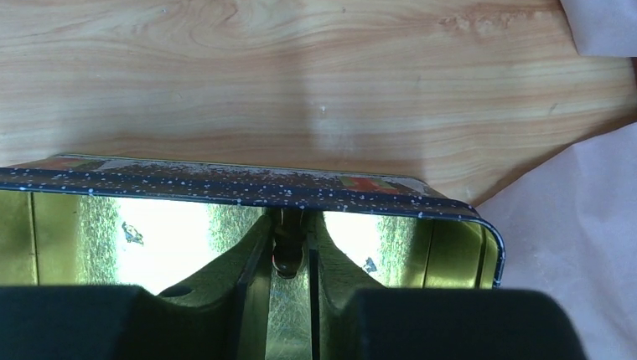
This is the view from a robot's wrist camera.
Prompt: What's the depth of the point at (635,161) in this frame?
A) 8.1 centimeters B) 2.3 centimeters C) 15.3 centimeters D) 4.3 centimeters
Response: C

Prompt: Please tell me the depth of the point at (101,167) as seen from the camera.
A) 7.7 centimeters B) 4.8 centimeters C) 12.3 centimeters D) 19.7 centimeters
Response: C

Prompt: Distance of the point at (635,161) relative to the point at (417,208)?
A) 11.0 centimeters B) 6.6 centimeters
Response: A

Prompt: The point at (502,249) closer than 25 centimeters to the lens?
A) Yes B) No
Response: A

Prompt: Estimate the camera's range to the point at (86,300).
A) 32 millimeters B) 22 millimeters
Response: A

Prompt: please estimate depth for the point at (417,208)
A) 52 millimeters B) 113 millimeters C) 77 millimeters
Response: B

